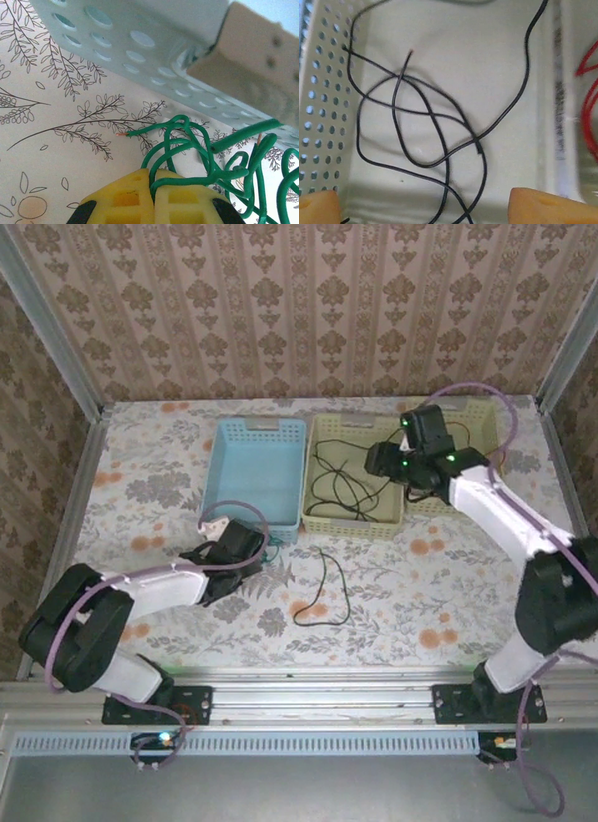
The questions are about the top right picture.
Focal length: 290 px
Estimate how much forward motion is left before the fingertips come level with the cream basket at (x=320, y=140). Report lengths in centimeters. 16.1 cm
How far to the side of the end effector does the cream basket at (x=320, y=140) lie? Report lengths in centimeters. 9.6 cm left
